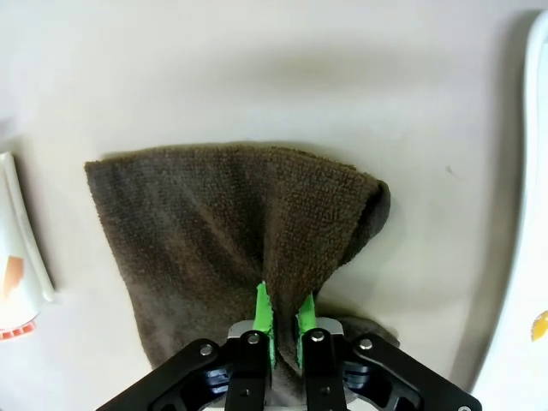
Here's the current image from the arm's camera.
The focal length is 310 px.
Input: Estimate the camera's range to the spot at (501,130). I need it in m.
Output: 0.119
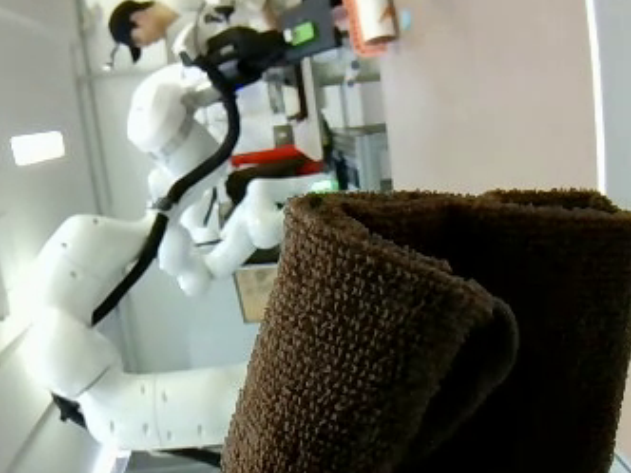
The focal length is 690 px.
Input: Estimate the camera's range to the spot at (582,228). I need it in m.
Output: 0.120
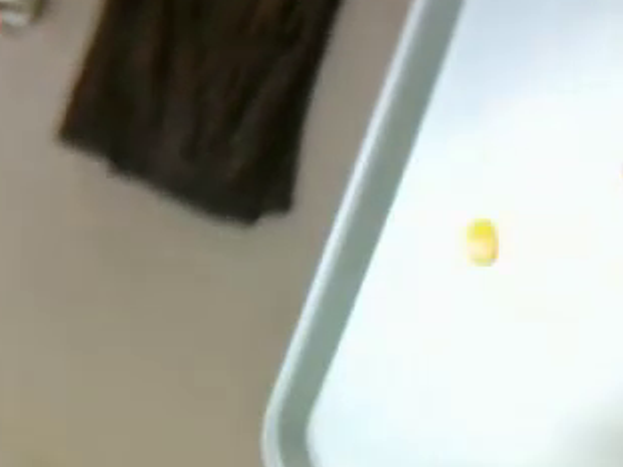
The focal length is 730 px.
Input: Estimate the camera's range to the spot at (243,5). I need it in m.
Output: 0.406
